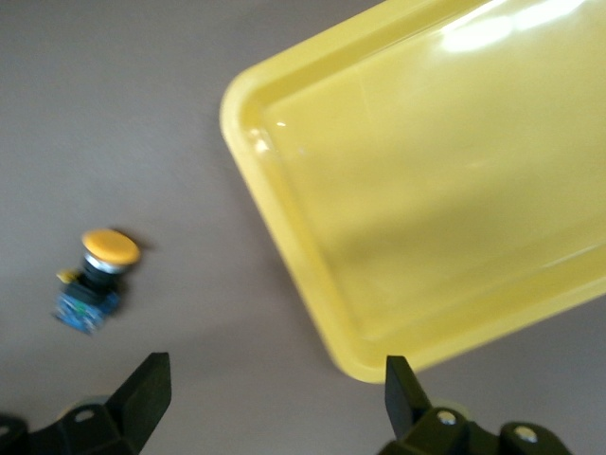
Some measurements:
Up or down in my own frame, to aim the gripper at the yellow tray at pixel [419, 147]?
up

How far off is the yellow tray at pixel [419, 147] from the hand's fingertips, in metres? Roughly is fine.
approx. 0.20 m

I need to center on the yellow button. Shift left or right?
left

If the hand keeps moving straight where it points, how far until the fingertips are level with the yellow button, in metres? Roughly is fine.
approx. 0.13 m

